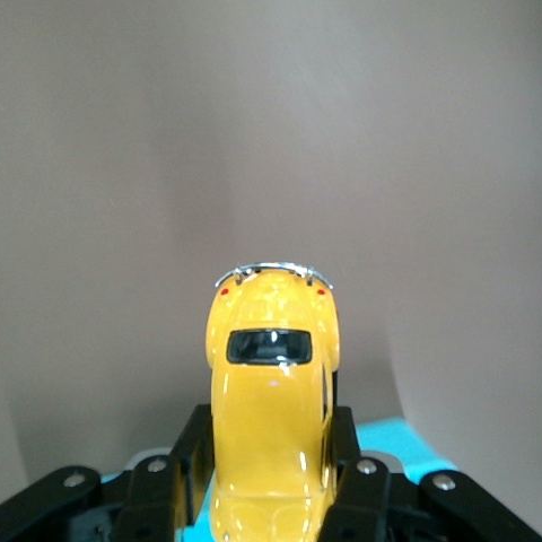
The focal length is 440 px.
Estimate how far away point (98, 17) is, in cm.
35.5
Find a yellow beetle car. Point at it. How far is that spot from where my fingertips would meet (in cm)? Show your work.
Where the fingertips would meet: pixel (275, 431), depth ≈ 16.4 cm
Yellow beetle car: pixel (272, 330), depth ≈ 13.7 cm
Ahead = object depth − fingertip depth = 13.7 − 16.4 = -2.7 cm
Right of the fingertips ≈ 0.1 cm
Down from the fingertips ≈ -4.2 cm
Distance = √(ahead² + right² + down²) = √((-2.7)² + 0.1² + (-4.2)²) = 5.0 cm
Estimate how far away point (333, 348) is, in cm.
15.2
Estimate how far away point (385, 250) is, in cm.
38.2
